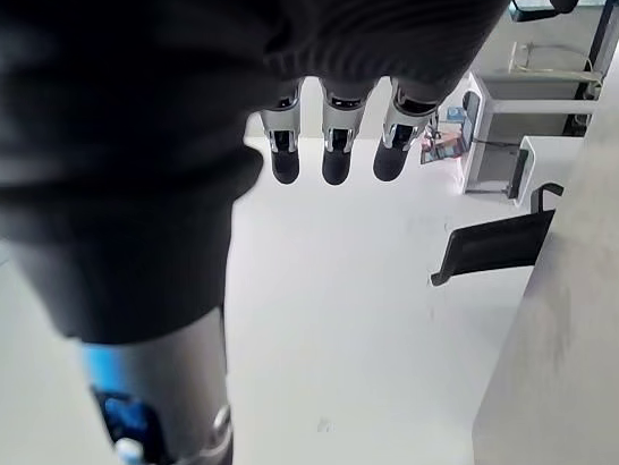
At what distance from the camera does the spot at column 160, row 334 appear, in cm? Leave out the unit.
6.0
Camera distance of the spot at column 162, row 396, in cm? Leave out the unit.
6.4
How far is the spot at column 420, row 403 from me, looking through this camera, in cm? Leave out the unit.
92.5
